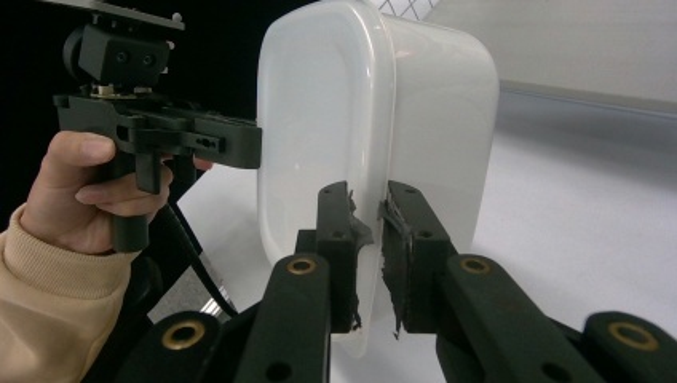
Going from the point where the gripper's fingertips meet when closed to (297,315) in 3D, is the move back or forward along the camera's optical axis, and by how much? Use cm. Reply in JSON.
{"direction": "back", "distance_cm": 5.8}

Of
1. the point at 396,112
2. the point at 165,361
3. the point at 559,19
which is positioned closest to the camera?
the point at 165,361

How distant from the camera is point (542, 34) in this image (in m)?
0.28

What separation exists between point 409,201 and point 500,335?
4.4 centimetres

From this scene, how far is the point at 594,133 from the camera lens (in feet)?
0.76

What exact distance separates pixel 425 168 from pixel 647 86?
0.630 feet

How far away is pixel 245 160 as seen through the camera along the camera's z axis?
0.621 ft

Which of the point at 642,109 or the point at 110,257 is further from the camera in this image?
the point at 110,257

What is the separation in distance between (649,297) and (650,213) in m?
0.05

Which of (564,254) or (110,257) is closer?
(564,254)

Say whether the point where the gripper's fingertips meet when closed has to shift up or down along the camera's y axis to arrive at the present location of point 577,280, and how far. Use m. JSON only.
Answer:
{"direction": "down", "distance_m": 0.043}

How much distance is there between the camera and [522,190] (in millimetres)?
236

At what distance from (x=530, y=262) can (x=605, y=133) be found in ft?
0.34

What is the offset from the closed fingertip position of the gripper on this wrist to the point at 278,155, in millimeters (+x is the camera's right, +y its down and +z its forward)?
(-39, -25, 67)

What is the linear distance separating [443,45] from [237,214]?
0.33 meters

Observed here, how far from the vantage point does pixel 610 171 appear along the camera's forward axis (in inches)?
8.36

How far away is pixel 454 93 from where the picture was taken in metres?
0.12

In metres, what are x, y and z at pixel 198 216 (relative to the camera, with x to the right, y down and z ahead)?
(-0.177, 0.032, 0.441)

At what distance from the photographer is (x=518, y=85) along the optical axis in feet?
0.90

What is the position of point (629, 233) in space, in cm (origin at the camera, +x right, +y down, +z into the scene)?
(16.0, 2.4, 18.9)

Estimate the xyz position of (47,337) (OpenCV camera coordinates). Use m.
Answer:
(-0.216, 0.109, 0.257)

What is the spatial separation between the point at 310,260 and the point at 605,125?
0.823 ft

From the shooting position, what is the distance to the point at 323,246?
0.243ft

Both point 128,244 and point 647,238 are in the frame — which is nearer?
point 647,238

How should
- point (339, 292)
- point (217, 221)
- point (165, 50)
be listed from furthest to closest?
point (217, 221)
point (165, 50)
point (339, 292)

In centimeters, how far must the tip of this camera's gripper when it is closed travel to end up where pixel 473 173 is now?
6.7

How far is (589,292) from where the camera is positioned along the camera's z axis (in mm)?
184
